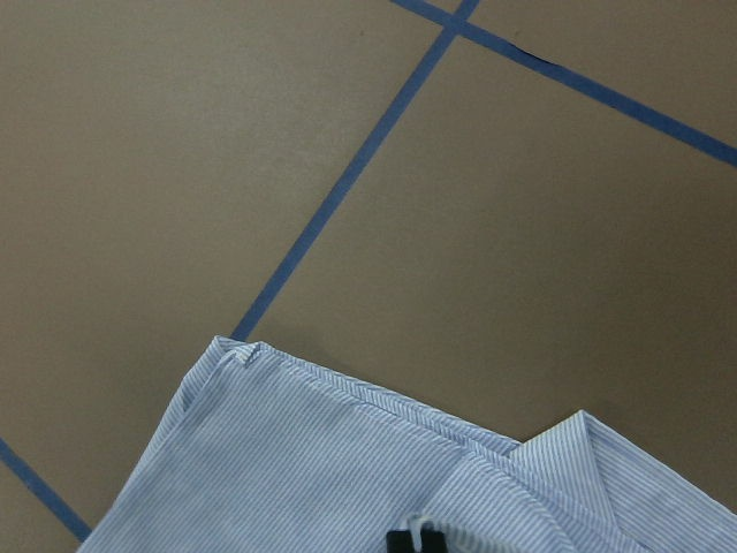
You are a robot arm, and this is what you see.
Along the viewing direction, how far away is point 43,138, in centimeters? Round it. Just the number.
39
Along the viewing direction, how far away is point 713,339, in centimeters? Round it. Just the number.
27
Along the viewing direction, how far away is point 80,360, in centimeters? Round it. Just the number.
34
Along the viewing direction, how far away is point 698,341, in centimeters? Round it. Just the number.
27
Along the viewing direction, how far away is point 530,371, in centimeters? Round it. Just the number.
29
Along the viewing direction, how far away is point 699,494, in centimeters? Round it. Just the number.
25
